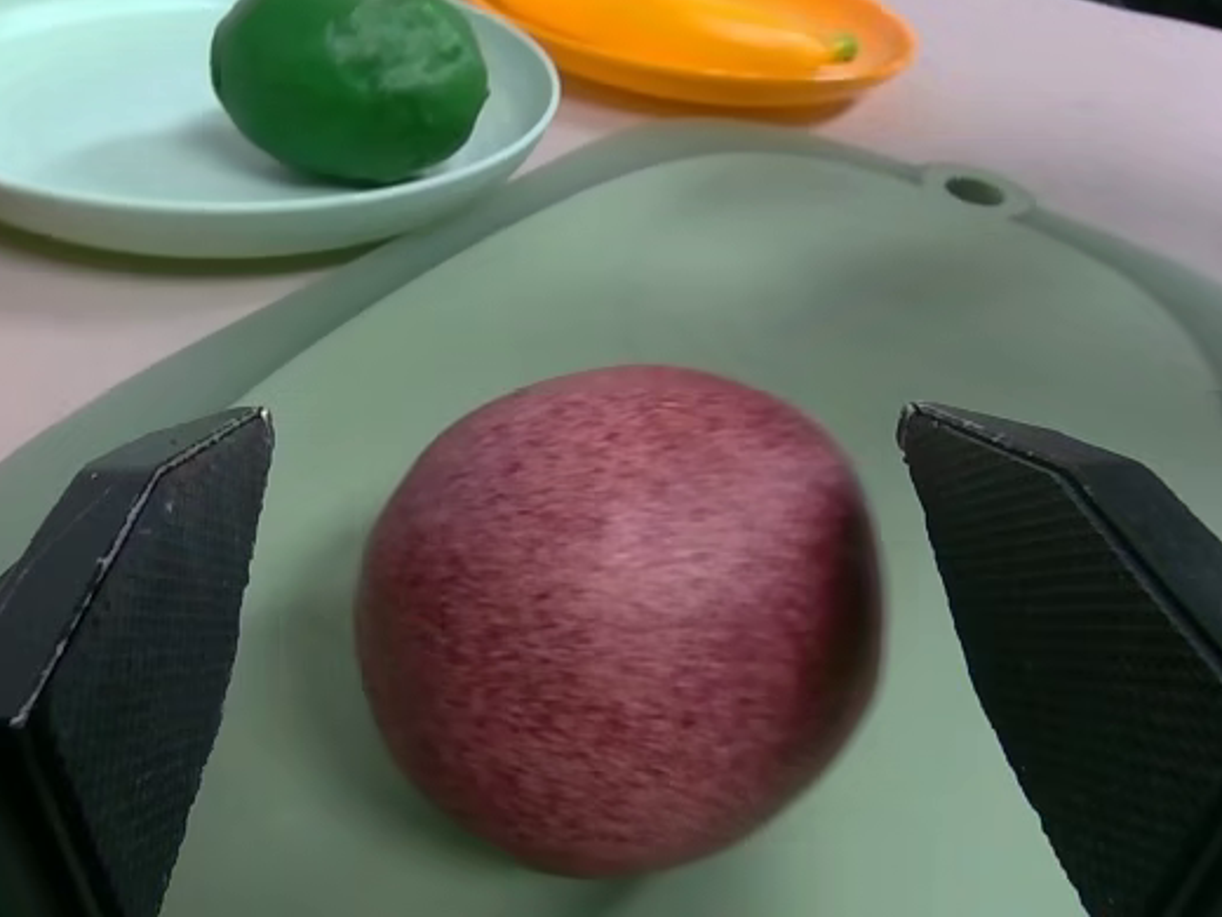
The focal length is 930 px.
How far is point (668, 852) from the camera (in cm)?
9.0
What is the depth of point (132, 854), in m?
0.07
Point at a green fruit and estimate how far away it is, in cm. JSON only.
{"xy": [356, 76], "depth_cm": 23.4}
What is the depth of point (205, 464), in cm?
8.6
